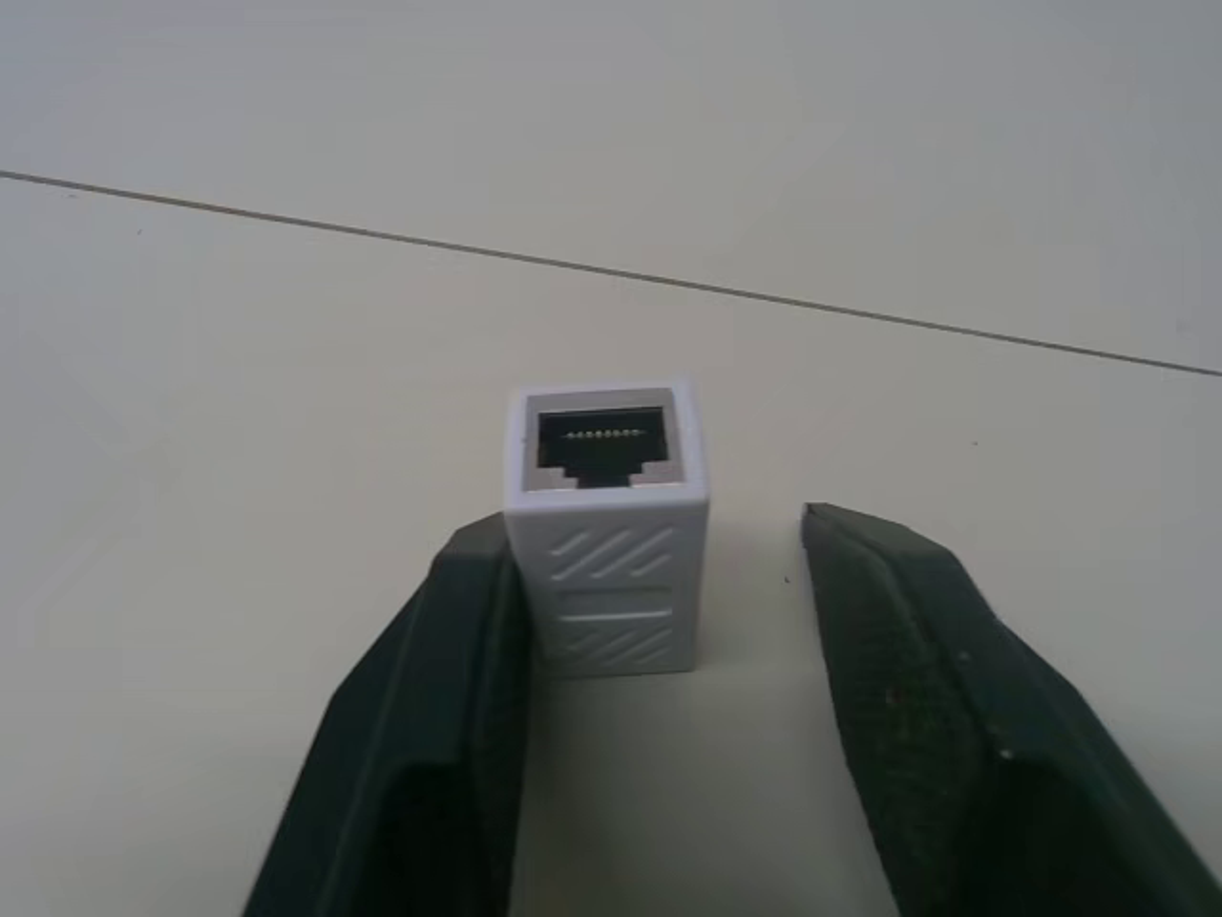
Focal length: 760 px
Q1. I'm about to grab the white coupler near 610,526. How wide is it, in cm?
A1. 2 cm.

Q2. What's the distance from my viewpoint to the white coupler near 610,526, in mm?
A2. 77 mm.

